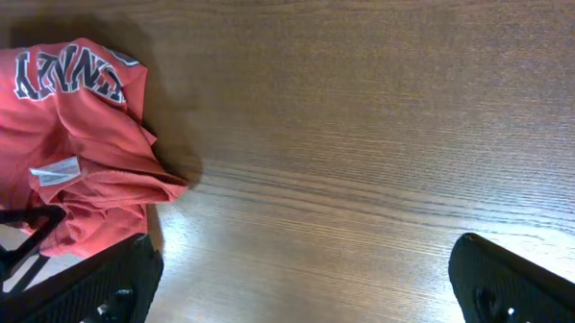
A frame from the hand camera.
Is the target, the white label, left or right of where the fingers are? Return JSON.
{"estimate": "left"}

Quick one: is the red cloth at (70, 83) leftward of the tool tip? Return JSON.
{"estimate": true}

In the end effector frame, what up/down move lines me up with the red cloth, in centimetres? Return JSON. Use signs: + is up.
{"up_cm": 2.8}

